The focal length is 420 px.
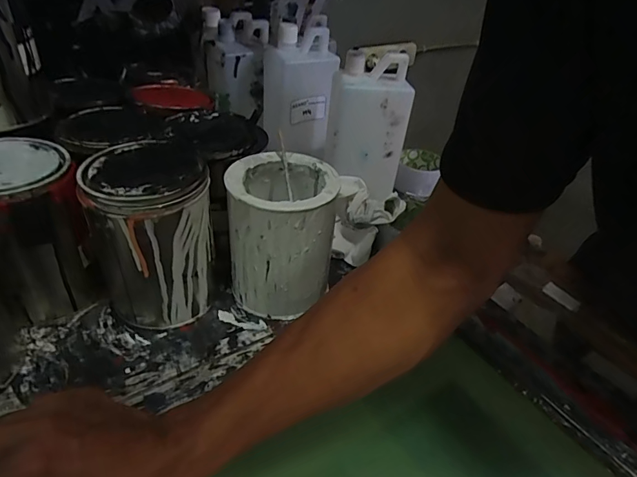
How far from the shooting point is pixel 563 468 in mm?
352

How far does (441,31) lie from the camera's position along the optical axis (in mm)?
1118

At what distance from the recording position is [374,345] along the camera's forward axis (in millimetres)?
300

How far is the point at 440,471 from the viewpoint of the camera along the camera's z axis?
33.6 cm

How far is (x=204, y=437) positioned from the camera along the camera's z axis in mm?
273

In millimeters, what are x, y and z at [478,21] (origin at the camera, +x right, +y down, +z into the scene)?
(440, -597, 1147)

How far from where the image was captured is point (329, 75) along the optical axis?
58.7cm

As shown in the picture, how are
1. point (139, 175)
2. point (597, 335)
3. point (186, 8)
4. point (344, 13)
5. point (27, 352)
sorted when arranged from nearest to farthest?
point (139, 175) < point (27, 352) < point (597, 335) < point (186, 8) < point (344, 13)

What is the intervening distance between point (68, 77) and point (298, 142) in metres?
0.304

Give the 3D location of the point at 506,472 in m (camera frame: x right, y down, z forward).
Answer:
(0.154, 0.192, 0.342)

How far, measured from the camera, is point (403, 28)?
1.055m

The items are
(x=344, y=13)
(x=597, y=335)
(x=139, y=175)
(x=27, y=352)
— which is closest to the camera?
(x=139, y=175)

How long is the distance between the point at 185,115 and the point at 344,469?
38.8 cm

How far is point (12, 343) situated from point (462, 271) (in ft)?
1.323

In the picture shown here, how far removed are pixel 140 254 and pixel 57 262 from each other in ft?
0.308

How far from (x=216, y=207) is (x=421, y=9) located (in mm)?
889

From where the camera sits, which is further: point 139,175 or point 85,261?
point 85,261

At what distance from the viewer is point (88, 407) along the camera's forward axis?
275mm

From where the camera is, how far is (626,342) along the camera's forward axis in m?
0.478

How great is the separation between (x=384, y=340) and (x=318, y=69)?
409 millimetres

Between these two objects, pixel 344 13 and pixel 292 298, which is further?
pixel 344 13

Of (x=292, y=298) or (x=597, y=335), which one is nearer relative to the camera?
(x=292, y=298)

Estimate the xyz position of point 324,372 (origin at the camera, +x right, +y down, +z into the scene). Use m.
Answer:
(0.005, 0.095, 0.294)
